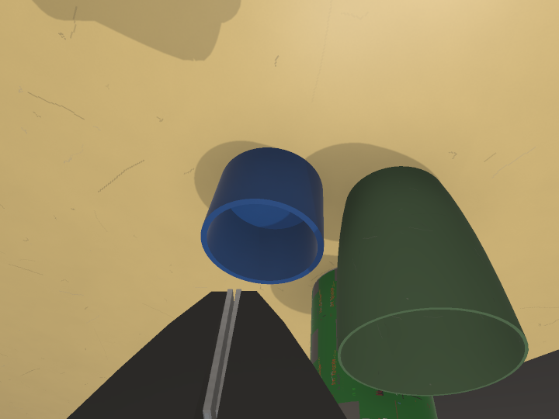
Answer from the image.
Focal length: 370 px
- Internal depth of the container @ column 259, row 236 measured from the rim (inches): 1.7 in
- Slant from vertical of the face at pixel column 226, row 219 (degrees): 1 degree
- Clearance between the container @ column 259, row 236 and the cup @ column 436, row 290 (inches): 0.3 in
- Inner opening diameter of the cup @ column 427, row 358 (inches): 2.8 in
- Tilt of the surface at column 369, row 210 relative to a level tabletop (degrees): 84 degrees
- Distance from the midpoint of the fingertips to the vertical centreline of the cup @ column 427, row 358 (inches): 4.1 in
